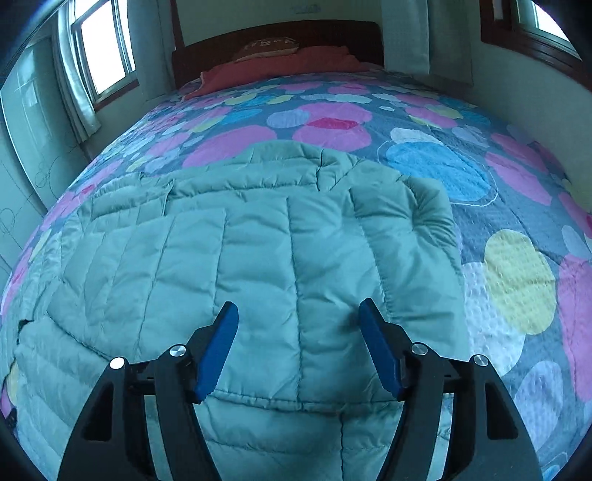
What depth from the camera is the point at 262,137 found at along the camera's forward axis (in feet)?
1.079

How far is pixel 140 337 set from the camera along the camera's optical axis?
0.400 ft

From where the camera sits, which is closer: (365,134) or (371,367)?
(371,367)

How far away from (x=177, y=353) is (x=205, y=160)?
1.008 ft

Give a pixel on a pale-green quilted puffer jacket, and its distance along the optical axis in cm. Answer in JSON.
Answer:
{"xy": [236, 266], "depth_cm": 15.7}

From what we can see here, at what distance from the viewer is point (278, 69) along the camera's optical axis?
869mm

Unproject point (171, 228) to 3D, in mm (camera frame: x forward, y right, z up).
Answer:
(184, -117, 18)

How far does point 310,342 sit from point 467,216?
7.37 inches

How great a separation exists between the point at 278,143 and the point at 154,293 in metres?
0.210

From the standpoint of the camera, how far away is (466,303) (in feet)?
0.423

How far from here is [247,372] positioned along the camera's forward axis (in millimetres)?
110

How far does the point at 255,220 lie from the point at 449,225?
0.504 ft

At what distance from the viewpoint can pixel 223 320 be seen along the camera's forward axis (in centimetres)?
9.9

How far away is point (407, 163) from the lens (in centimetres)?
24.4

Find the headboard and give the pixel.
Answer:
[278,33]

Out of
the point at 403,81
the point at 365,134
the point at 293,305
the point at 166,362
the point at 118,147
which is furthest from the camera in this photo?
the point at 403,81

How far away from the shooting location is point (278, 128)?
0.344 meters

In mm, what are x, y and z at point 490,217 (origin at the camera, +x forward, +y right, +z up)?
(170, 195, 32)

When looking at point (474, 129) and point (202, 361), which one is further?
point (474, 129)
